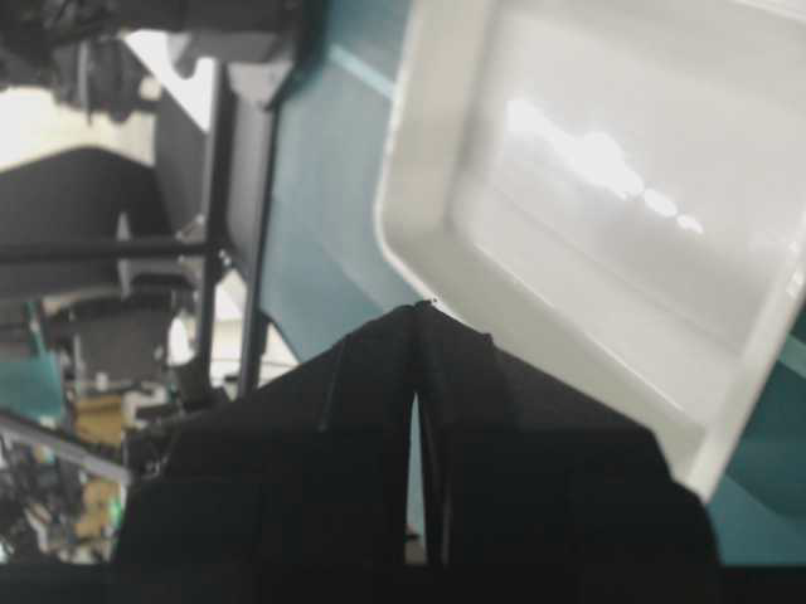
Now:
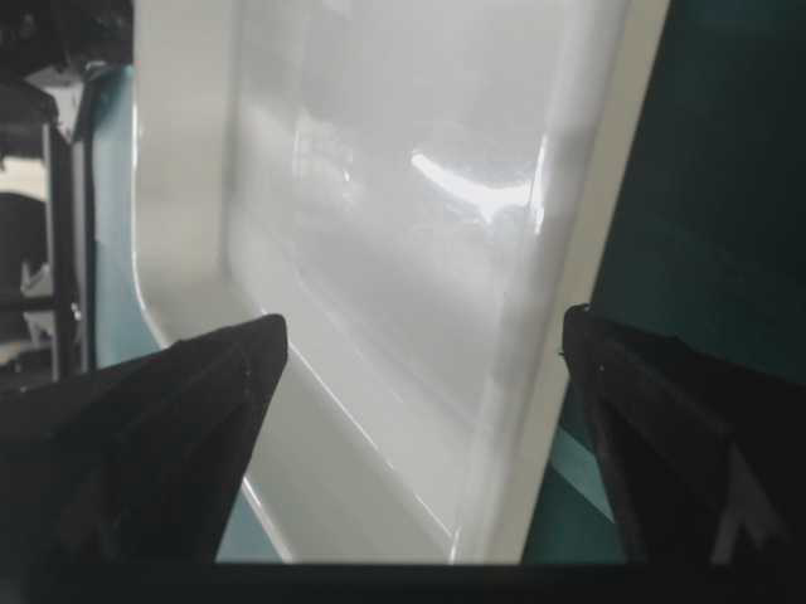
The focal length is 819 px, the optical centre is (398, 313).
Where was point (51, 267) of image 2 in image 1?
[205, 217]
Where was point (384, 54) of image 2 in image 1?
[648, 75]
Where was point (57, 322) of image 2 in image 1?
[205, 267]
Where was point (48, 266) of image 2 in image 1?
[202, 216]
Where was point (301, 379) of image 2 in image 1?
[538, 308]
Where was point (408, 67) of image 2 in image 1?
[672, 86]
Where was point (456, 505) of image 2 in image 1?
[688, 393]
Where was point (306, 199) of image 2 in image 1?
[552, 174]
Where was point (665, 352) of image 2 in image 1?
on the gripper
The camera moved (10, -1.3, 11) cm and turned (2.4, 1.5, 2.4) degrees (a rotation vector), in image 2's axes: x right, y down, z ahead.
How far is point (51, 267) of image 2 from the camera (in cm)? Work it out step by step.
In image 1: (205, 217)
Lens distortion: small
With the camera's turn undone = (205, 217) rotated by (-2.4, -1.5, -2.4) degrees = (180, 260)
Shift in x = 180 - 51 = 129 px
Pixels from centre = 180 - 398 = -218 px
Depth = (focal length * move right - pixels from centre * move ahead) / shift = (819 * 10 - (-218) * 11) / 129 = (8190 - (-2398)) / 129 = 10588 / 129 = 82.1 cm
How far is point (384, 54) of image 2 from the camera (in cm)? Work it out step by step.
In image 1: (648, 75)
Lens distortion: small
With the camera's turn undone = (648, 75) rotated by (-2.4, -1.5, -2.4) degrees = (613, 104)
Shift in x = 613 - 384 = 229 px
Pixels from centre = 613 - 398 = 215 px
Depth = (focal length * move right - pixels from centre * move ahead) / shift = (819 * 10 - 215 * 11) / 229 = (8190 - 2365) / 229 = 5825 / 229 = 25.4 cm
